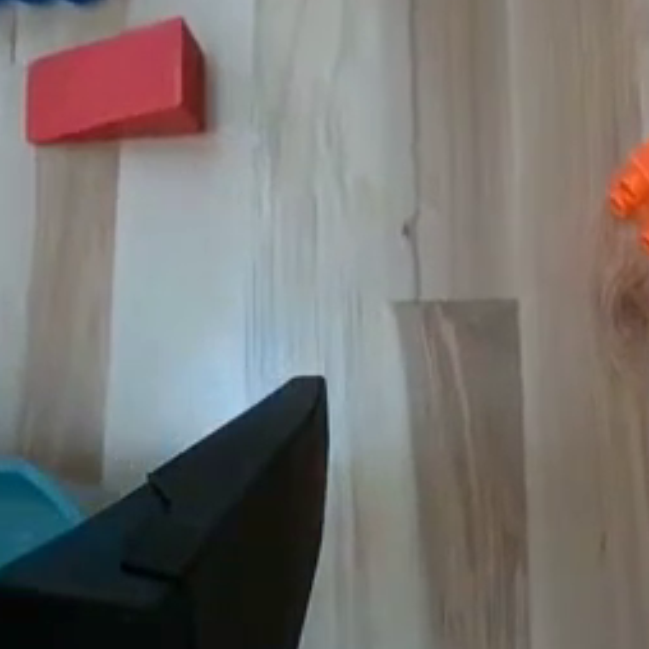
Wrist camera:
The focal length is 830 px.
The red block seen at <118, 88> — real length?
62 mm.
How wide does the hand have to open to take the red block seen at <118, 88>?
32 mm.
